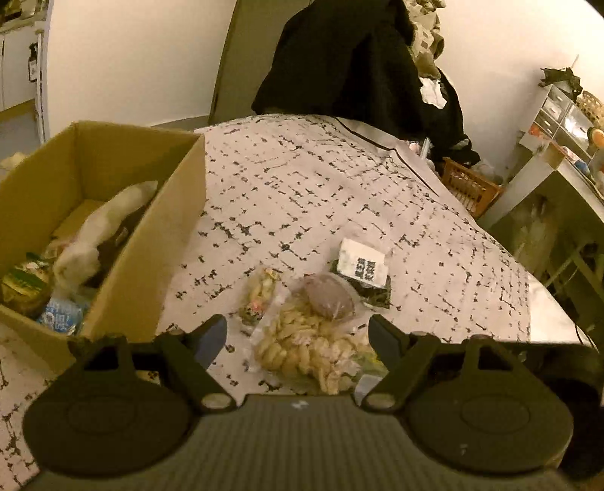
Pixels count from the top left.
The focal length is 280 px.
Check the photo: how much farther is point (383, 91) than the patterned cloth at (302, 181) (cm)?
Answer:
About 8.5 centimetres.
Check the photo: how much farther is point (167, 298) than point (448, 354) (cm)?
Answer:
About 13.0 centimetres.
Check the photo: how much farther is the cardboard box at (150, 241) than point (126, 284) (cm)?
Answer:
About 2.7 centimetres.
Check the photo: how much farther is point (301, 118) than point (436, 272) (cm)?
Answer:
About 20.3 centimetres.
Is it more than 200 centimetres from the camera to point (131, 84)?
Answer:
No.
